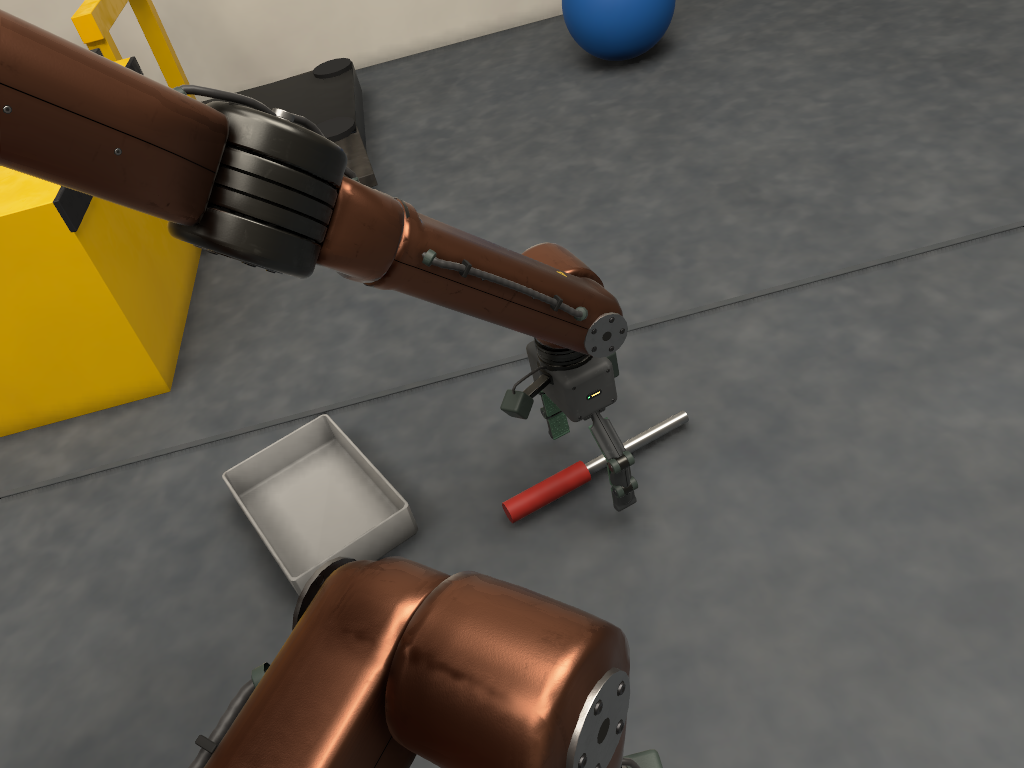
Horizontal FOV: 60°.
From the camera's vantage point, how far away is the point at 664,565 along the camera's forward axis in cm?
96.5

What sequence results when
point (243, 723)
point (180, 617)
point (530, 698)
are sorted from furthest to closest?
1. point (180, 617)
2. point (243, 723)
3. point (530, 698)

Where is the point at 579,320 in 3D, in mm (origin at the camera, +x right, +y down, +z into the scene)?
(60, -57, 786)

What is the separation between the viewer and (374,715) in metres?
0.34

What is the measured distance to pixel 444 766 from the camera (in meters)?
0.34

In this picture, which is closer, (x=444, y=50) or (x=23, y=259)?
(x=23, y=259)

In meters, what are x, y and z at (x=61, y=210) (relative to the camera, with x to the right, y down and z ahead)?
(-0.615, -0.237, 1.198)

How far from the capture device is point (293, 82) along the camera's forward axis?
2.18 meters

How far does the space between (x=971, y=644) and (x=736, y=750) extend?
0.810 ft

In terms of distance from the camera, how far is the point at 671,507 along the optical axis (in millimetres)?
1024

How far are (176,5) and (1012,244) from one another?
6.523 ft

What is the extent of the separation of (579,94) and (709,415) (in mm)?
1092

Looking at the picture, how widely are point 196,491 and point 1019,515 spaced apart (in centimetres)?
101.4

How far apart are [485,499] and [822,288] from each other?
23.12 inches

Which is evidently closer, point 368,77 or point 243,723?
point 243,723

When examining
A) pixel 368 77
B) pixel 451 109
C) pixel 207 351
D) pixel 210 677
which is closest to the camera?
pixel 210 677

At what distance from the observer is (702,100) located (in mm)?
1816

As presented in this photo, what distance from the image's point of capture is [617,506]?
99.2 centimetres

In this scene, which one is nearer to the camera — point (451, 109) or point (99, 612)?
point (99, 612)

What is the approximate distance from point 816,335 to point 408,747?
991 millimetres

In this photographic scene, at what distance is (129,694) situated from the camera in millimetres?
981

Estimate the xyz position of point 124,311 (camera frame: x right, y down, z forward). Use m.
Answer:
(-0.581, -0.109, 1.317)

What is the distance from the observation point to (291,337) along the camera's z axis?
1.46 m
